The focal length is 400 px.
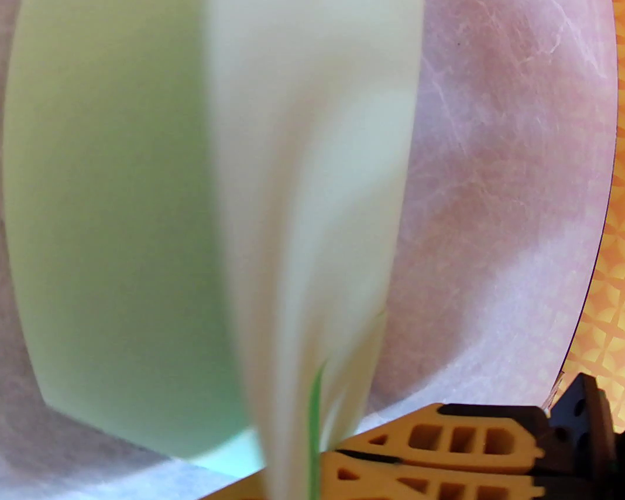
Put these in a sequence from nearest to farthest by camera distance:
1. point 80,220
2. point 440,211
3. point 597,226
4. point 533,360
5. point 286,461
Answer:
1. point 80,220
2. point 286,461
3. point 440,211
4. point 533,360
5. point 597,226

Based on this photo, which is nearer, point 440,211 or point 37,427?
point 37,427

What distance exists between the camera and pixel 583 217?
29.2 centimetres

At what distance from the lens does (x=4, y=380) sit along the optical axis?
55mm

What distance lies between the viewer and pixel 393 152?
0.103m

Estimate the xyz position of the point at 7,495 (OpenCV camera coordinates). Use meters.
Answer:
(-0.075, 0.060, 0.057)

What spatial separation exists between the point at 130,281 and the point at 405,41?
9.1 centimetres

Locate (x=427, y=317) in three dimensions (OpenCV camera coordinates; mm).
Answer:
(44, 25, 143)

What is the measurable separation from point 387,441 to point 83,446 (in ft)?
0.281

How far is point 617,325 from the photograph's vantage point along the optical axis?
457mm

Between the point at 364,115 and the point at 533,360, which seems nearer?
the point at 364,115

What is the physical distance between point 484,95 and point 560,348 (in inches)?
16.32

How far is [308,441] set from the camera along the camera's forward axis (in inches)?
3.47

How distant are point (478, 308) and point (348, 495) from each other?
0.433 ft

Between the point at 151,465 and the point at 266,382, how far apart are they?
0.042m

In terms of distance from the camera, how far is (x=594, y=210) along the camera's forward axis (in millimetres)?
326

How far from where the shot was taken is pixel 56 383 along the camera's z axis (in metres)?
0.062

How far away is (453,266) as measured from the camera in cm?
14.5

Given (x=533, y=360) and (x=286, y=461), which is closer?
(x=286, y=461)

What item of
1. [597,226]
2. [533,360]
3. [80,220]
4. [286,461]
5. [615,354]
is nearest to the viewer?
[80,220]

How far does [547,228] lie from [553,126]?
0.065 metres

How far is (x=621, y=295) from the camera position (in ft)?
1.471

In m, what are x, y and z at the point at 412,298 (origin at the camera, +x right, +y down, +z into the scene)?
(0.035, 0.017, 0.132)
